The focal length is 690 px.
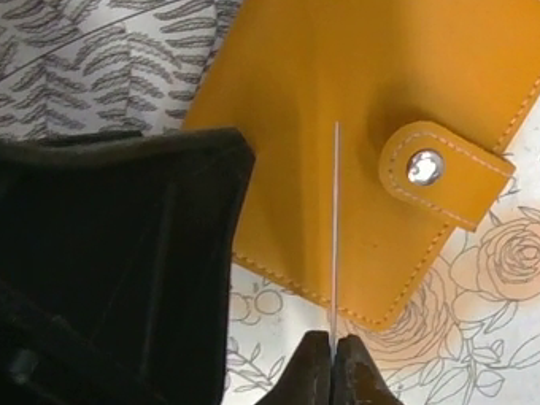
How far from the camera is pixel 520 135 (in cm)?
19.4

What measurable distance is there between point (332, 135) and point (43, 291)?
0.094 metres

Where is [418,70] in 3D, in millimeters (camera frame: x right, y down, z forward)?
(39, -34, 178)

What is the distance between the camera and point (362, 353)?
0.128 meters

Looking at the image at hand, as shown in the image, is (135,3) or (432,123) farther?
(135,3)

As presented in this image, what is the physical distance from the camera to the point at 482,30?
0.576 ft

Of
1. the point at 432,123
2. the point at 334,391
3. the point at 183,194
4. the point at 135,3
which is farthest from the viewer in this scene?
the point at 135,3

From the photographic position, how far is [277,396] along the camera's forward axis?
10.4 centimetres

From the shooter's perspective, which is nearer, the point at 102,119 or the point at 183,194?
the point at 183,194

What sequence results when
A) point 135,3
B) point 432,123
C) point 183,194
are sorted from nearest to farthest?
point 183,194
point 432,123
point 135,3

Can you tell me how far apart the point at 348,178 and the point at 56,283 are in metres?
0.092

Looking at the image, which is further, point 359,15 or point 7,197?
point 359,15

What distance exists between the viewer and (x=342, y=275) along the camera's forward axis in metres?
0.195

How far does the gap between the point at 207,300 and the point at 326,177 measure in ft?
0.181

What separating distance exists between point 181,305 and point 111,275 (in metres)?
0.019

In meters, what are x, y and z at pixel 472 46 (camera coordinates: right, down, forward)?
(0.052, -0.040, 0.177)

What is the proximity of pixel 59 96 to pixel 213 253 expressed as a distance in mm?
76

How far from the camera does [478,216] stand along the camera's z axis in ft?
0.606

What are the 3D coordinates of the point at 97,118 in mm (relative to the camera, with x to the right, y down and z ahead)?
(-48, -23, 202)

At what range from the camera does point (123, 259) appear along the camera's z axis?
0.429 feet

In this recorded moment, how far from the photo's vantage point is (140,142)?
0.450 feet

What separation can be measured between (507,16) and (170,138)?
3.63 inches

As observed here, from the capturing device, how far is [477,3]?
174mm
